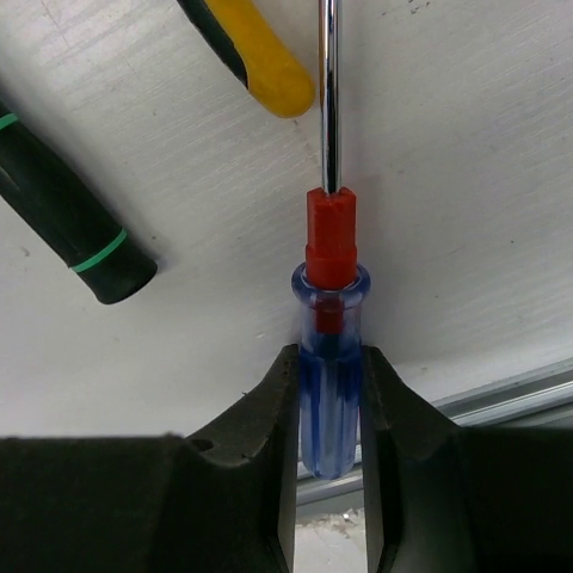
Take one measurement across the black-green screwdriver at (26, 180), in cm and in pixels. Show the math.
True size: about 1.6 cm
Edge pixels: (6, 200), (55, 154)
Size in pixels = sqrt((55 - 6)^2 + (200 - 154)^2) = 67 px
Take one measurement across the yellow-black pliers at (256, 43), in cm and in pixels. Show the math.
True size: about 1.2 cm
Edge pixels: (228, 66), (273, 31)
Size in pixels = sqrt((273 - 228)^2 + (66 - 31)^2) = 57 px
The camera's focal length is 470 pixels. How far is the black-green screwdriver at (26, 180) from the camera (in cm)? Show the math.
Distance from the camera = focal length * true size / size in pixels = 470 * 1.6 / 67 = 11.2 cm
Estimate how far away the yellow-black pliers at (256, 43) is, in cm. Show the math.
Distance from the camera = focal length * true size / size in pixels = 470 * 1.2 / 57 = 9.9 cm
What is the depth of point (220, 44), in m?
0.095
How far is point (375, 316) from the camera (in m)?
0.140
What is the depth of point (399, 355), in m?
0.147
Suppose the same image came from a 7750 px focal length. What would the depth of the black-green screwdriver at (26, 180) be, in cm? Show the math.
Distance from the camera = focal length * true size / size in pixels = 7750 * 1.6 / 67 = 185.1 cm
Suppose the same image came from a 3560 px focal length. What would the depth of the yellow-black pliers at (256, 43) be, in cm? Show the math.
Distance from the camera = focal length * true size / size in pixels = 3560 * 1.2 / 57 = 74.9 cm
